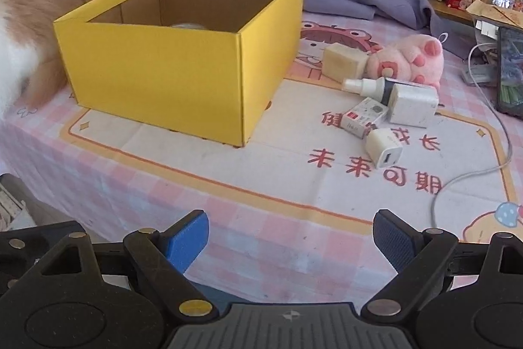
The physical width of the soap-like block located at (343, 62) comes out to 5.7 centimetres.
